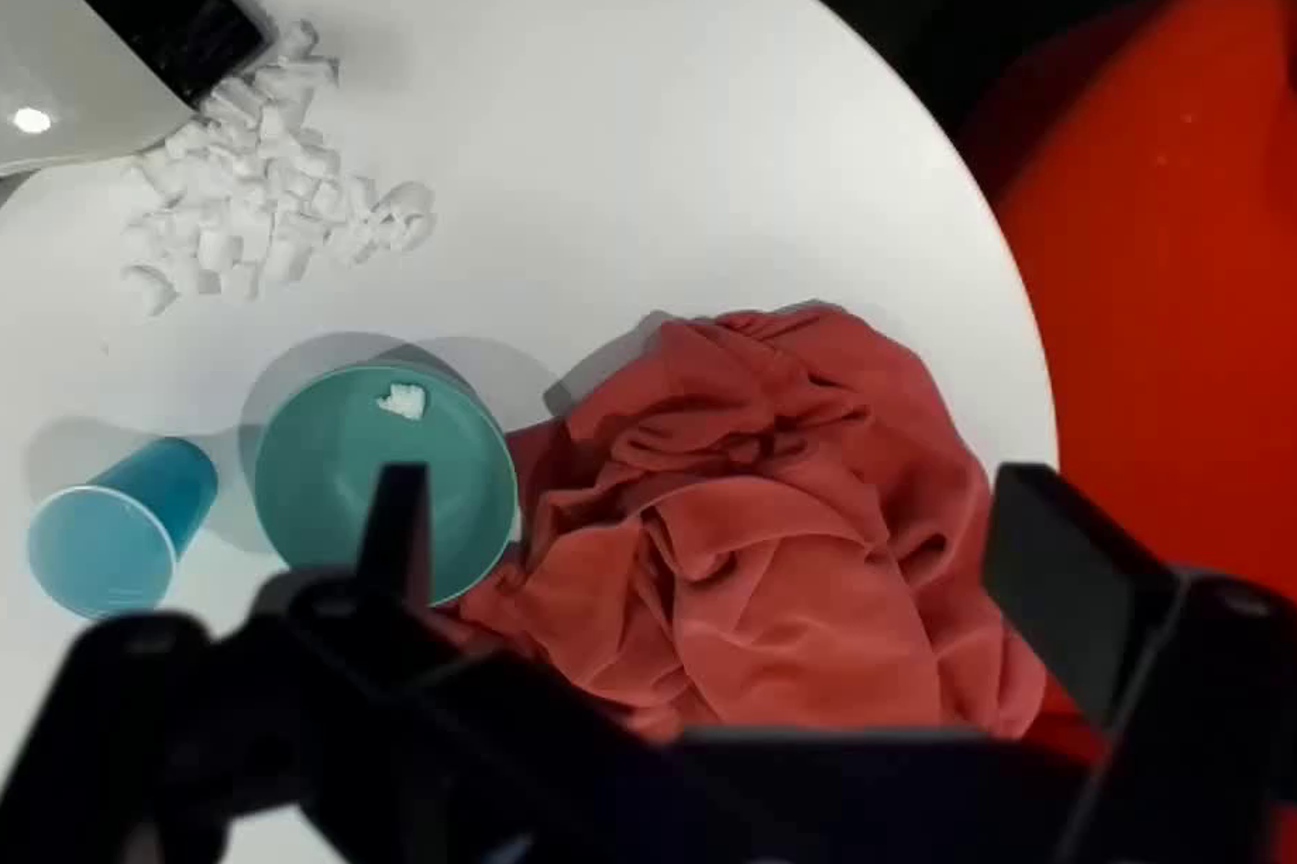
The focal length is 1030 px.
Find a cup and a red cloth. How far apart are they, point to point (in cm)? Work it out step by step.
Cup: at (112, 527), depth ~ 66.2 cm
Red cloth: at (745, 588), depth ~ 62.9 cm
Difference across the image ~ 39.9 cm
Depth difference = 66.2 - 62.9 = 3.3 cm
Distance = sqrt(difference across the image**2 + depth difference**2) = sqrt(39.9**2 + 3.3**2) = 40.0 cm
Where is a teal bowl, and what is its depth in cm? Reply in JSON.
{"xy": [330, 443], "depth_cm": 71.7}
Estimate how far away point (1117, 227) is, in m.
0.937
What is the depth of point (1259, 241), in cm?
92.9
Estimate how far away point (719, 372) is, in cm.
62.8
